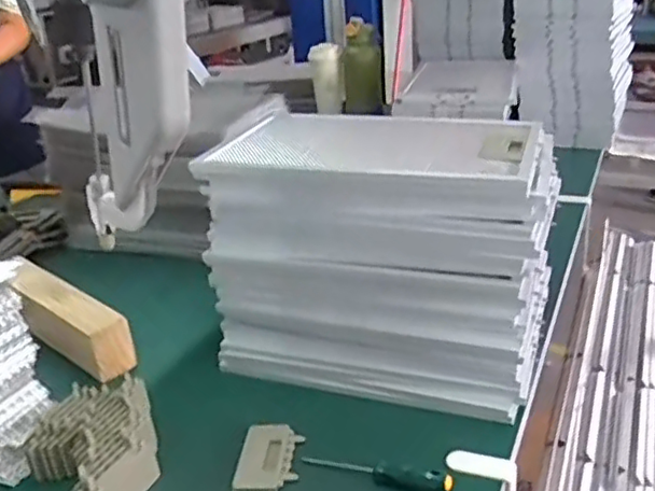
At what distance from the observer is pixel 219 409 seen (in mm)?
736

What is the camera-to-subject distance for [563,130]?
4.824 feet

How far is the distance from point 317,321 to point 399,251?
128mm

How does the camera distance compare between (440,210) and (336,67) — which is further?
(336,67)

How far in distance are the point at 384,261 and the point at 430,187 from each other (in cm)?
9.2

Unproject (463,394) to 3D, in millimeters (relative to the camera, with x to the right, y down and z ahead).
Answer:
(137, 149, 674)

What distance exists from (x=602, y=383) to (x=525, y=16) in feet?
2.59

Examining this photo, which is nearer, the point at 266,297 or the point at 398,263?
the point at 398,263

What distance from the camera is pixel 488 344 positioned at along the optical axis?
2.126ft

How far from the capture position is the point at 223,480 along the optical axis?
2.075ft

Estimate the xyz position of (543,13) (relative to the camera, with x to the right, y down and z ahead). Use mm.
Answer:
(437, -469, 1355)

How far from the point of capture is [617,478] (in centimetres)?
79.9

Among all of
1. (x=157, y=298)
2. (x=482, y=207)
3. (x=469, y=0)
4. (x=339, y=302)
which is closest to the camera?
(x=482, y=207)

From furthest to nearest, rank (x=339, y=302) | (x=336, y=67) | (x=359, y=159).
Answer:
(x=336, y=67) → (x=359, y=159) → (x=339, y=302)

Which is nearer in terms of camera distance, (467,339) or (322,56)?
(467,339)

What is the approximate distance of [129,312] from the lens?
112.1 centimetres

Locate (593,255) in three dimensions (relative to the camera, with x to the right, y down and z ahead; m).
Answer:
(0.497, 0.019, 1.243)

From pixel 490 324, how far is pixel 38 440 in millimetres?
433

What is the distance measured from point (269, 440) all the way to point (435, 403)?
0.559 ft

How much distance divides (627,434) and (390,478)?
42.8 centimetres

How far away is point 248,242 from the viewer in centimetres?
71.8

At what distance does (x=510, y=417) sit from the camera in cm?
65.8

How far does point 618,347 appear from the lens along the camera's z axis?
1007mm
